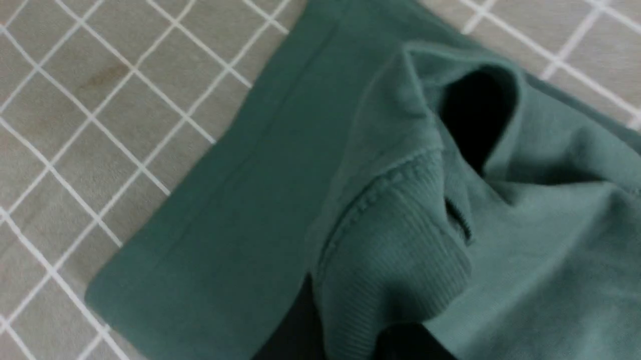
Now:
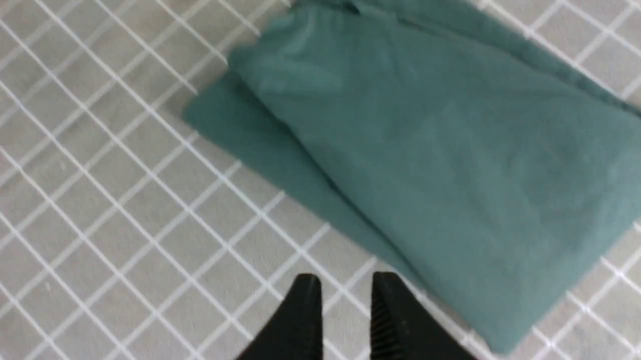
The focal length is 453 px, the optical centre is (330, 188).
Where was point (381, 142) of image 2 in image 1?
hidden
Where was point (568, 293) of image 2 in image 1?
out of view
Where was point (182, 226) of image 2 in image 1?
out of view
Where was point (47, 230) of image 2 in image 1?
out of view
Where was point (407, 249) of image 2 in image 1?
out of view
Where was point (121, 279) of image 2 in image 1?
out of view
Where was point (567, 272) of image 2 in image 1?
out of view
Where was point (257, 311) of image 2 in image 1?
out of view
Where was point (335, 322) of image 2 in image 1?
out of view
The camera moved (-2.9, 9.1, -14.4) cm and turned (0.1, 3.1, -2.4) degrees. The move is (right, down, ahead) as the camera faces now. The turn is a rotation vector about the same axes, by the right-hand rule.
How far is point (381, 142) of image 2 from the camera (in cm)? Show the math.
Match in image 1: hidden, so can't triangulate
Estimated depth ≈ 37.3 cm
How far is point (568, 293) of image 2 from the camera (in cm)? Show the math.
Match in image 1: out of view, so can't triangulate
Estimated depth ≈ 35.6 cm
